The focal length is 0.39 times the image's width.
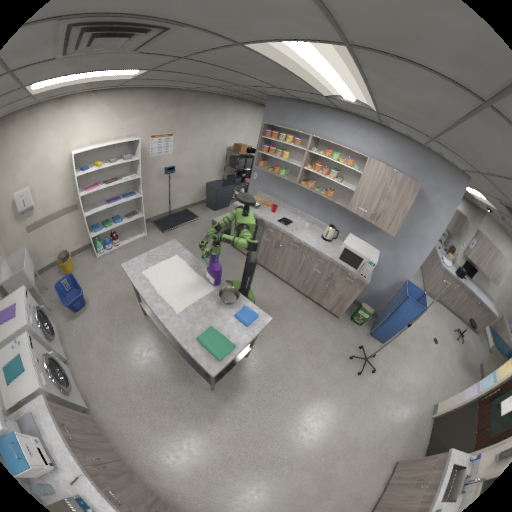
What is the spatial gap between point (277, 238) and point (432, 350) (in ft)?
12.476

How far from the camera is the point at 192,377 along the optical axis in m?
1.804

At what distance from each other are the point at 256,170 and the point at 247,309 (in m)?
2.591

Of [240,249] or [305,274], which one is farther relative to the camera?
[240,249]

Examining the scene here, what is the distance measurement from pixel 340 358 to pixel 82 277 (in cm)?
410.5

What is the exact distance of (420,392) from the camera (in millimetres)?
1811

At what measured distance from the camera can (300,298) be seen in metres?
3.025

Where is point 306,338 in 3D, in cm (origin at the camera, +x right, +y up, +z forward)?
(68.7, -112.3, 247.6)

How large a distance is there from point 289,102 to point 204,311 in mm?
3045

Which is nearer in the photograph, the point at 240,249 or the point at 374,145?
the point at 374,145

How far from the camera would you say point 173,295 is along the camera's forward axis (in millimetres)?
1555

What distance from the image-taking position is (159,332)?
6.937ft

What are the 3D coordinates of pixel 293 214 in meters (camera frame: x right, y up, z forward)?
(0.615, 0.681, 3.160)

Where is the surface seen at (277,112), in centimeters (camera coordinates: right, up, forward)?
(33.9, 226.4, 254.2)

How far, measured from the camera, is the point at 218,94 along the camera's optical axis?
316.5 centimetres

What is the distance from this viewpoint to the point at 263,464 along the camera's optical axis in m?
1.166

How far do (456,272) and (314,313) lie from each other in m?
4.228

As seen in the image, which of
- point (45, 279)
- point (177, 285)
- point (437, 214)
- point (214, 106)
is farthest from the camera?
point (214, 106)

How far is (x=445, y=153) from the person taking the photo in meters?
1.234

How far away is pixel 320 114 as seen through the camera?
2.190 metres

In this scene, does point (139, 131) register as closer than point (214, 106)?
Yes

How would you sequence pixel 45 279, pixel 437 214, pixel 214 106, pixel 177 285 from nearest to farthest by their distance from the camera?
pixel 177 285, pixel 437 214, pixel 45 279, pixel 214 106

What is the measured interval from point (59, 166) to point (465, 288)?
864.2 centimetres
